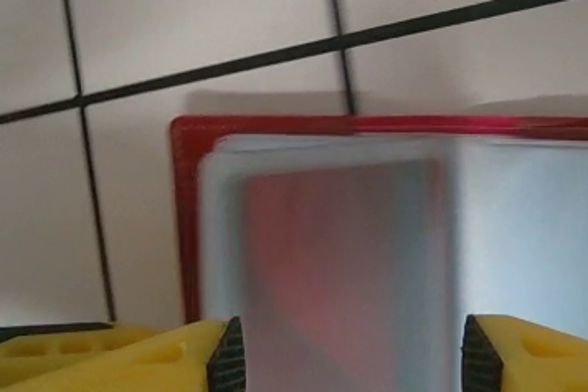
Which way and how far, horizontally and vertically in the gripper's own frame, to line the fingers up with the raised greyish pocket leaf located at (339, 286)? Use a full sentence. To line the gripper up with the raised greyish pocket leaf located at (339, 286) in its own frame, it should move 0.2 cm left and 5.0 cm down.
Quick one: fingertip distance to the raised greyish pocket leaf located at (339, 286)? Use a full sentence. The raised greyish pocket leaf located at (339, 286) sits 8.6 cm from the gripper's fingertips.
